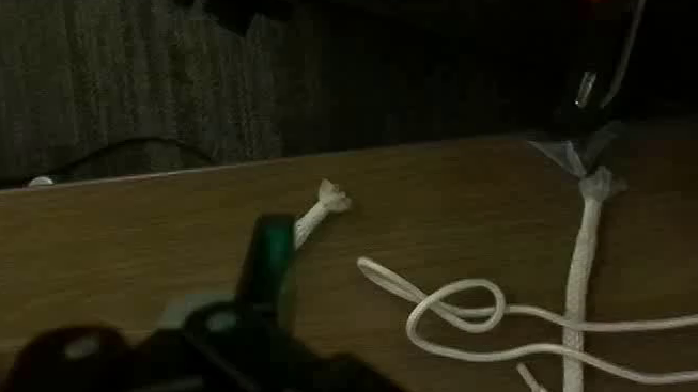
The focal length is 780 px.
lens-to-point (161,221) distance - 61.0 cm.
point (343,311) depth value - 58.3 cm.
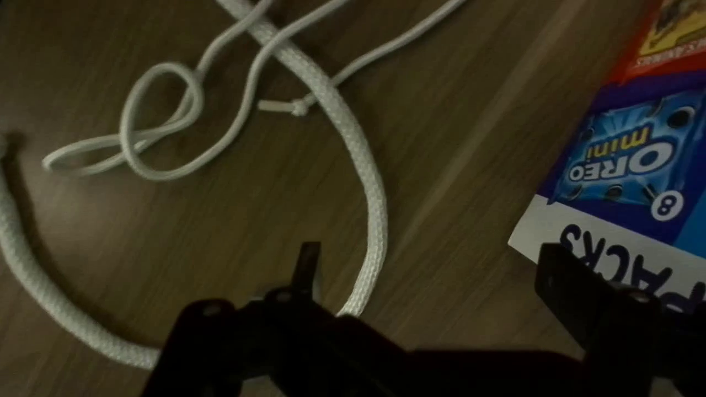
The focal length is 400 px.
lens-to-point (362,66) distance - 26.6 cm.
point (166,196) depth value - 27.9 cm.
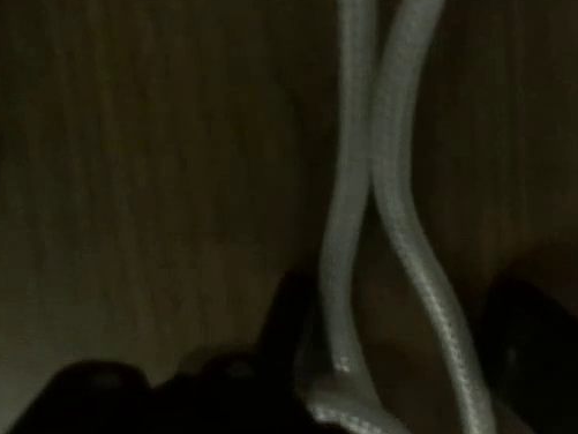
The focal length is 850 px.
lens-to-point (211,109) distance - 16.1 cm.
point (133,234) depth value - 16.8 cm.
